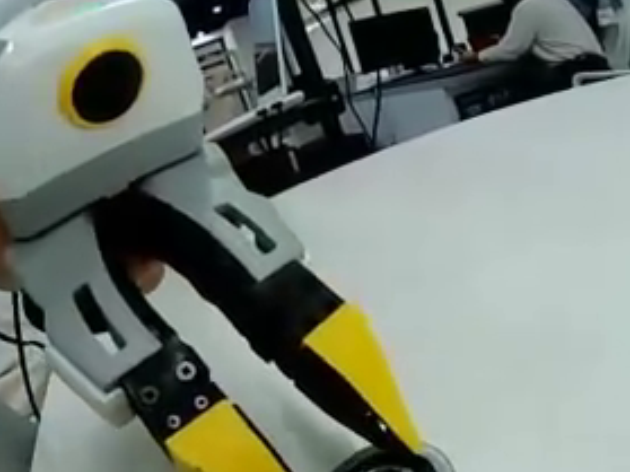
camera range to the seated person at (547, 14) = 165.6 centimeters.
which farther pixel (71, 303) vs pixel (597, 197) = Pixel (597, 197).
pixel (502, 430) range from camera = 14.3 centimeters.
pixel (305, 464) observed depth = 16.3 centimeters.
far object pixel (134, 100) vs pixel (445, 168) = Pixel (445, 168).
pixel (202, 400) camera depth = 11.5 centimeters.
